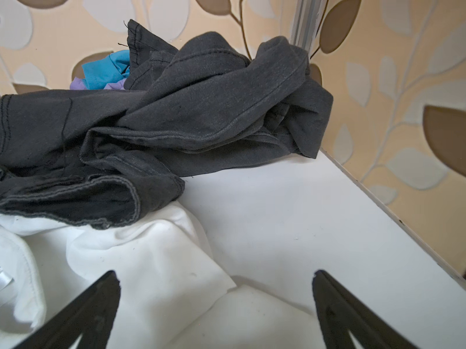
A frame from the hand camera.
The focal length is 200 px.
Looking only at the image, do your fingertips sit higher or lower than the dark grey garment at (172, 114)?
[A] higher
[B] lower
B

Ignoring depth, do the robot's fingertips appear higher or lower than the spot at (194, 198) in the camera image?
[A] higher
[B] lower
B

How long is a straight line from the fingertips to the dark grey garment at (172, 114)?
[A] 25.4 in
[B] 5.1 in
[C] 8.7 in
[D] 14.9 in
B

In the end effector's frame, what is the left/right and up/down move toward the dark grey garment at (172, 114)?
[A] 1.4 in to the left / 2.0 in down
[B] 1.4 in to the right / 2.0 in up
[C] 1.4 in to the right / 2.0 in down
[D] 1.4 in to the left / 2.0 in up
D

